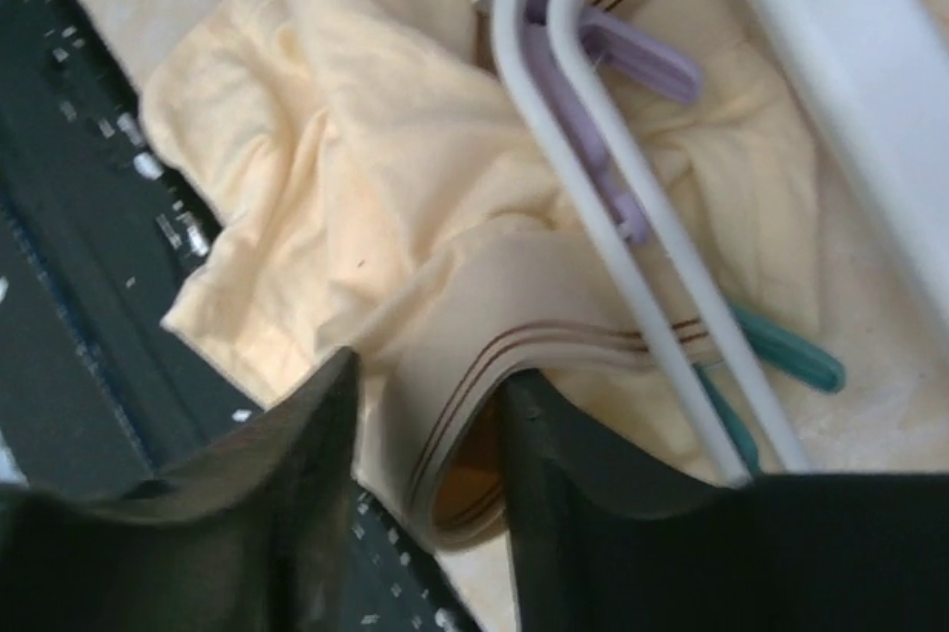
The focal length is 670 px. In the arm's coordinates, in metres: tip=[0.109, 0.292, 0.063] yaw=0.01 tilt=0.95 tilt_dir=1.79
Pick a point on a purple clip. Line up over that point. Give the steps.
Purple clip: pixel (622, 48)
Spot straight below the gripper: (431, 359)
Gap right in the image ≈ 0.043 m
Gap up in the image ≈ 0.075 m
Image right, in the arm's axes = (cos(yaw), sin(yaw)) = (cos(0.01), sin(0.01)) = (1.000, 0.010)
Image up, in the arm's axes = (-sin(yaw), cos(yaw)) = (-0.010, 1.000)
Move = gap right × image right + gap up × image up = 0.043 × (1.000, 0.010) + 0.075 × (-0.010, 1.000) = (0.042, 0.075) m
New position = tip + move = (0.109, 0.292) + (0.042, 0.075) = (0.151, 0.367) m
Length of the move = √(0.042² + 0.075²) = 0.086 m
Lined up already (within 0.02 m)? 0.086 ≥ 0.02, so no
